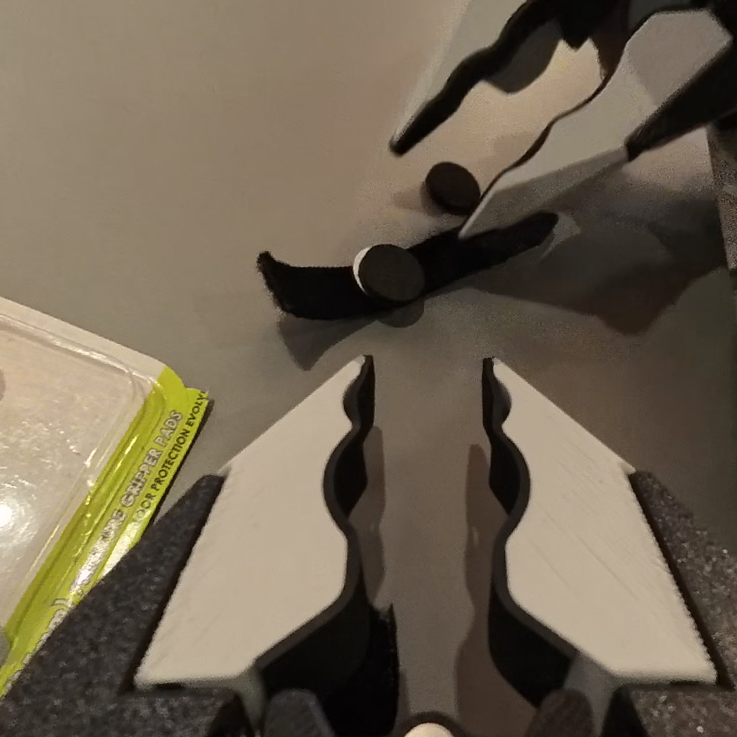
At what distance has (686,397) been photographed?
231 millimetres

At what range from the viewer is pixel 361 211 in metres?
0.229

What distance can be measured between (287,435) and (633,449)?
16.9 cm

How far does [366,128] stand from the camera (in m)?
0.250

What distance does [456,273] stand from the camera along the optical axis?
22.2cm

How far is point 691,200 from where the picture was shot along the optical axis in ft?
0.964

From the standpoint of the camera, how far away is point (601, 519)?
0.078 meters

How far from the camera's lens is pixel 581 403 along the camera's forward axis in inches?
8.46

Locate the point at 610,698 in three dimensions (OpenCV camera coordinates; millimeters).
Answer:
(29, 40, 57)

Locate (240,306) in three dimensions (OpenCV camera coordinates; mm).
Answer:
(-43, -21, 197)

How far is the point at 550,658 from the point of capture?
0.063 meters

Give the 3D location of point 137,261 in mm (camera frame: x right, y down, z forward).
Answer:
(-76, -35, 195)

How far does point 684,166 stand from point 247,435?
29.8 centimetres

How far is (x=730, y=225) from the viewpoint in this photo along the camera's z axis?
29.5 centimetres
